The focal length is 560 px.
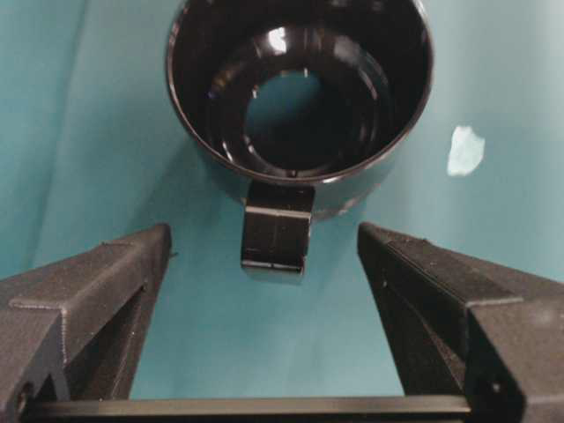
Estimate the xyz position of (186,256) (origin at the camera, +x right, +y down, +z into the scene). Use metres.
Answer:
(-0.031, 0.017, 0.202)

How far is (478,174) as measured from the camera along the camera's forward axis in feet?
0.665

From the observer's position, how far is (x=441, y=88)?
0.694ft

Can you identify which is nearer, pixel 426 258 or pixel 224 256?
pixel 426 258

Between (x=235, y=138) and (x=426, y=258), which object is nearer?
(x=426, y=258)

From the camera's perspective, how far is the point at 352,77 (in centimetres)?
19.6

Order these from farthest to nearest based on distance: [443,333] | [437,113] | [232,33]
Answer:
[437,113] → [232,33] → [443,333]

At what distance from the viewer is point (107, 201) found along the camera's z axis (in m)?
0.208

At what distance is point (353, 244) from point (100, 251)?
0.320 ft

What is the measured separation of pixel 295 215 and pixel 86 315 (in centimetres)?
5.9

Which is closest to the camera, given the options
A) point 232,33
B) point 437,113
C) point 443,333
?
point 443,333

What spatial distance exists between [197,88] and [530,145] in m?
0.121

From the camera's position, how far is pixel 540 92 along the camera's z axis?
8.22 inches

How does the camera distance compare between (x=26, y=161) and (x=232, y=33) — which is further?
(x=26, y=161)

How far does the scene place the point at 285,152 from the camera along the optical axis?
19.9 centimetres

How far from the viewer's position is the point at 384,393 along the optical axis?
187 mm

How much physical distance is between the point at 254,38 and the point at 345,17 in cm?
3.2

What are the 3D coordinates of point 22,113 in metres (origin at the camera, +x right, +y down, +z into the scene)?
(-0.098, -0.037, 0.219)

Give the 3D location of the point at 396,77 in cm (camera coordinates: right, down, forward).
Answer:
(4.0, -4.2, 17.8)

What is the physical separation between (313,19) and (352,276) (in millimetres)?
90

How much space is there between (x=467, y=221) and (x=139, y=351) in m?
0.122

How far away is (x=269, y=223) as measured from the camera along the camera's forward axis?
14.3 cm

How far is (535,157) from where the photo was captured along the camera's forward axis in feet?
0.666
